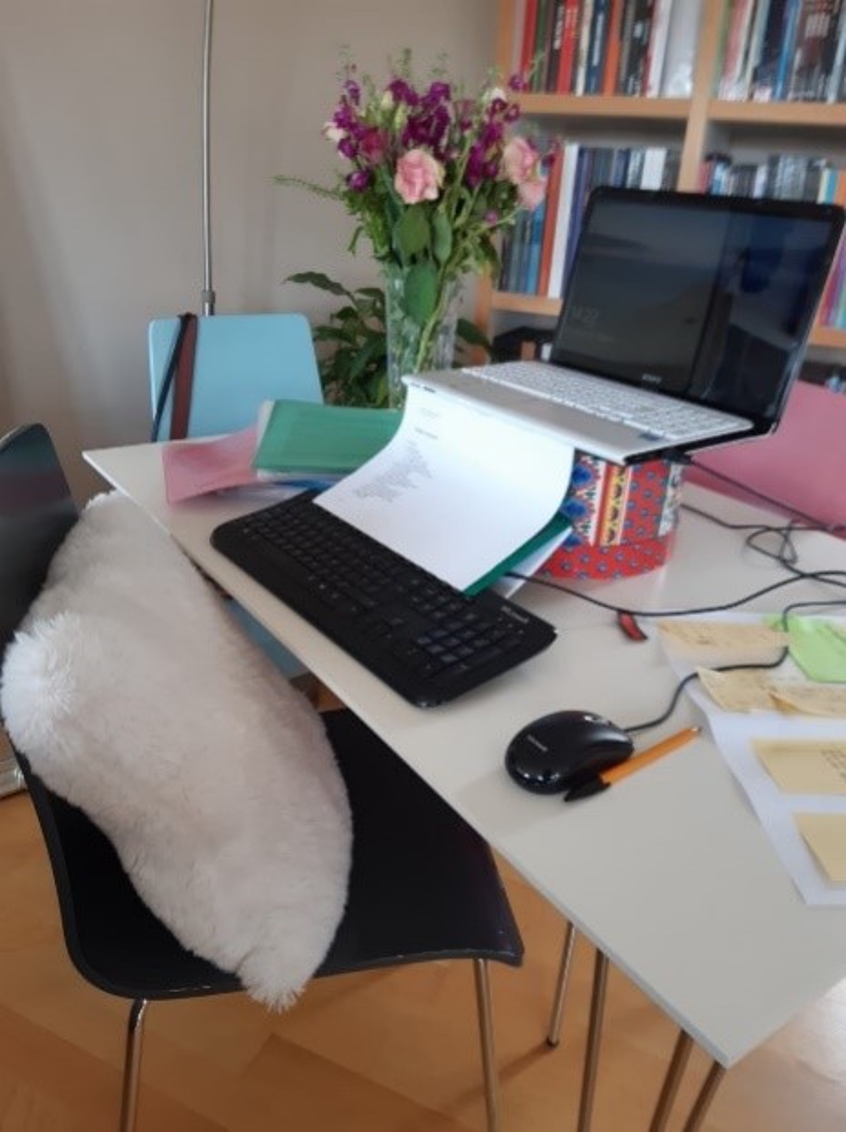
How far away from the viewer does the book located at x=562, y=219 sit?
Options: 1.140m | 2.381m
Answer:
2.381m
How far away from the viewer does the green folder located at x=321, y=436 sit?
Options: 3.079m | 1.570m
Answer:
1.570m
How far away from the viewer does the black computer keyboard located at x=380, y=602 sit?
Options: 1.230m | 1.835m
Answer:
1.230m
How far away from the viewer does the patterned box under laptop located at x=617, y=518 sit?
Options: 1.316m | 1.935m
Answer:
1.316m
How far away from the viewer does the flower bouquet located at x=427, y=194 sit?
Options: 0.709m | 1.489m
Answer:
1.489m
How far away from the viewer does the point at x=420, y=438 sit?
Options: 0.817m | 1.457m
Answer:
1.457m
